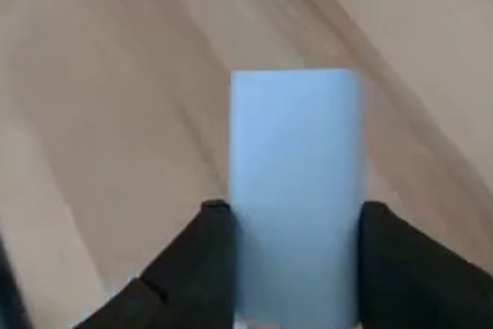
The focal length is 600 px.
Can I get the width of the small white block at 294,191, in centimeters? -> Approximately 2 cm.
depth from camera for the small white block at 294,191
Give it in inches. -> Around 4 in.
